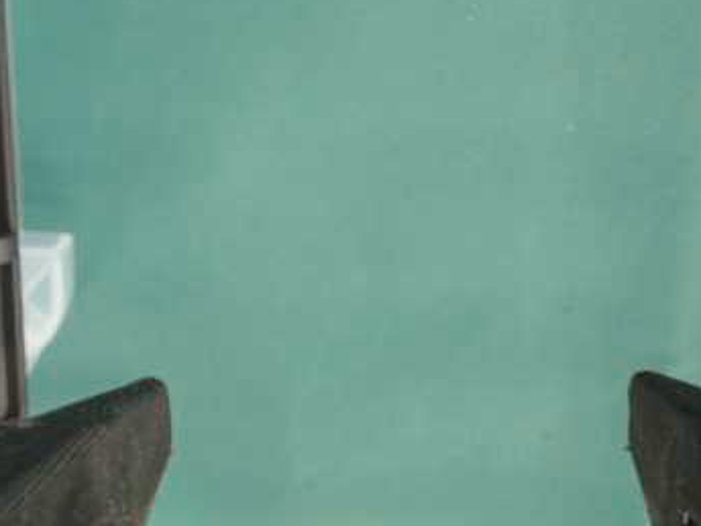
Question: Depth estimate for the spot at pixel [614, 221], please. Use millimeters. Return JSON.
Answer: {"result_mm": 363}

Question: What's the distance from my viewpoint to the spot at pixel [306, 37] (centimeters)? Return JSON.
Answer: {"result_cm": 35}

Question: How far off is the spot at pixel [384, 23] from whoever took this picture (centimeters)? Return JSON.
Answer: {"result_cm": 35}

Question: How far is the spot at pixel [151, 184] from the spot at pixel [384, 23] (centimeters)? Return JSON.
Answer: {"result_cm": 8}

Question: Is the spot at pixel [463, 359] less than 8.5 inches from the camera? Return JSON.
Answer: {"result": false}

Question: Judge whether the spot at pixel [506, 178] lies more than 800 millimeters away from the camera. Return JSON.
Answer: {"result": false}

